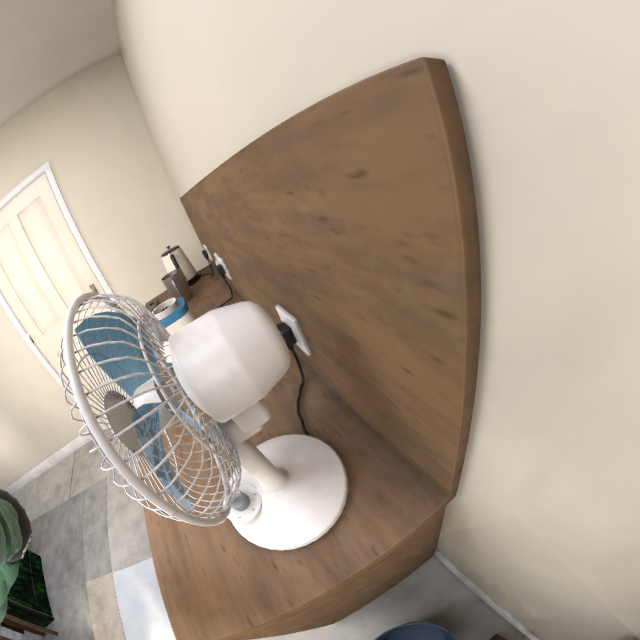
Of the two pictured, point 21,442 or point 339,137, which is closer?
point 339,137

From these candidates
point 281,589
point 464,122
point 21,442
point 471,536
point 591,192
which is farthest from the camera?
point 21,442

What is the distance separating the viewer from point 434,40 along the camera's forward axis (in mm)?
79

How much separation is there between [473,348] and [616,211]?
0.399 ft

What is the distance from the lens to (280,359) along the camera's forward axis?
263 millimetres

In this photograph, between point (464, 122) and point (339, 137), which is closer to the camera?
point (464, 122)

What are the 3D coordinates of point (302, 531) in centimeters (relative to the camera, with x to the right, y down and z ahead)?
(-2.4, 29.6, 32.8)

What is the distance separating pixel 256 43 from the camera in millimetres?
169

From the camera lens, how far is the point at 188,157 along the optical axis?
693mm

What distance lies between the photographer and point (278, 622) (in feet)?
0.956

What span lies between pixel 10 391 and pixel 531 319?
10.038 ft

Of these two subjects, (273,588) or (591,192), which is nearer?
(591,192)

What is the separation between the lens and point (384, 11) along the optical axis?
0.269 ft

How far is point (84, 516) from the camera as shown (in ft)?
3.983

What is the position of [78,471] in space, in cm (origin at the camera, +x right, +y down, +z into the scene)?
(-205.3, 128.8, 159.5)

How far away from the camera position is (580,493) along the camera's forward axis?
0.414 ft

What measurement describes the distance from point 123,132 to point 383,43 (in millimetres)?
2167

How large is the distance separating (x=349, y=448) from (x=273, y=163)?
0.422 m

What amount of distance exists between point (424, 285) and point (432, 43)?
0.446 feet

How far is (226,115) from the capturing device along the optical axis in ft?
1.027

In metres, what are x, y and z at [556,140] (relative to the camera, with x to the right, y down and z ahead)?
(0.091, -0.069, 0.069)

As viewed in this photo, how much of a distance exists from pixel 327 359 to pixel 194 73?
0.532 m

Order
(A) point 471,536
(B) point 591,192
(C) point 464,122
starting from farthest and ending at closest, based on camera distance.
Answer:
(A) point 471,536 → (C) point 464,122 → (B) point 591,192
